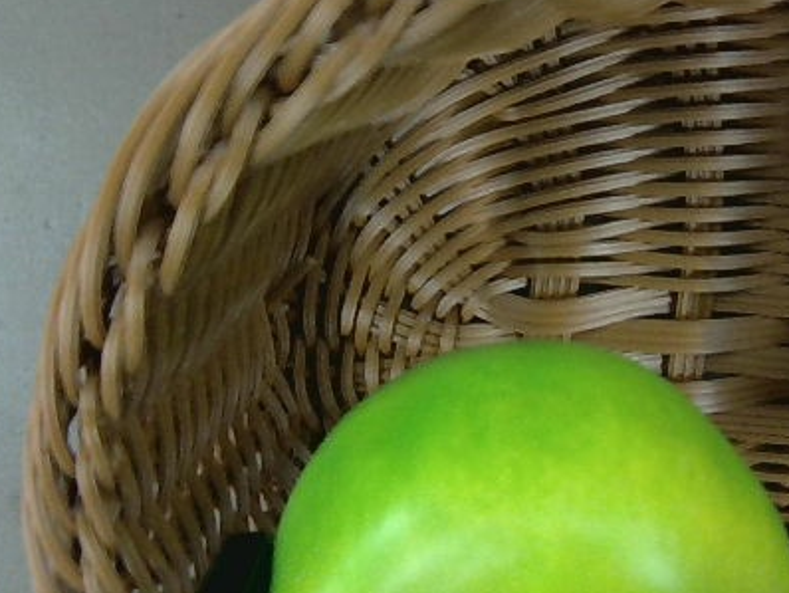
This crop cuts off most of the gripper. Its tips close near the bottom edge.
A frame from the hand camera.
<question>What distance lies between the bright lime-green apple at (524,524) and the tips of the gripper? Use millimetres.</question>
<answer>50 millimetres</answer>
